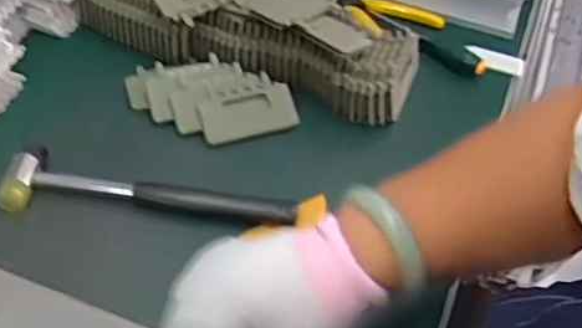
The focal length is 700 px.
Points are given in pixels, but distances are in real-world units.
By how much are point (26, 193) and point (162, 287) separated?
13.2cm

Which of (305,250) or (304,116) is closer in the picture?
(305,250)

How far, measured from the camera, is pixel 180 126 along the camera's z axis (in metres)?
0.62

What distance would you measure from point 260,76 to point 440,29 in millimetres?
216

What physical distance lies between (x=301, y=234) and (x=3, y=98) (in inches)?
13.83

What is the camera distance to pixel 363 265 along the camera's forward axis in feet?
1.34

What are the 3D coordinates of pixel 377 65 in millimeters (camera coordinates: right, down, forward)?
(77, -89, 627)

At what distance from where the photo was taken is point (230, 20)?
64.0 centimetres

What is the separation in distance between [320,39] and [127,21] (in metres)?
0.19

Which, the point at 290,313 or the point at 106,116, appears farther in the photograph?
the point at 106,116

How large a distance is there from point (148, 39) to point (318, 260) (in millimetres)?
354

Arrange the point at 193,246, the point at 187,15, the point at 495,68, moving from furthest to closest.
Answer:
the point at 495,68 > the point at 187,15 > the point at 193,246

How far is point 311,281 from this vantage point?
0.40 meters

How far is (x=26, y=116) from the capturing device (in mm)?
625

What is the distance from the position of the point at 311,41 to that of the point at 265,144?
10.2 cm

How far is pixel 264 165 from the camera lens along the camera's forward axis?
0.61 metres

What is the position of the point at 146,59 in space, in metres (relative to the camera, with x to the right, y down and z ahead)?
(-0.143, -0.104, 0.678)

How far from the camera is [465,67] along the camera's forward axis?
0.69 metres

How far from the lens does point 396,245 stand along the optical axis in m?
0.41

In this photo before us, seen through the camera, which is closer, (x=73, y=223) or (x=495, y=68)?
(x=73, y=223)

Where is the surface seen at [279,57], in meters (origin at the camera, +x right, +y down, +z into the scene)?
(-0.011, -0.098, 0.637)

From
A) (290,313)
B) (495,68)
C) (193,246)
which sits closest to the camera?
(290,313)

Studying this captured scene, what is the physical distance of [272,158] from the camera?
0.61 meters
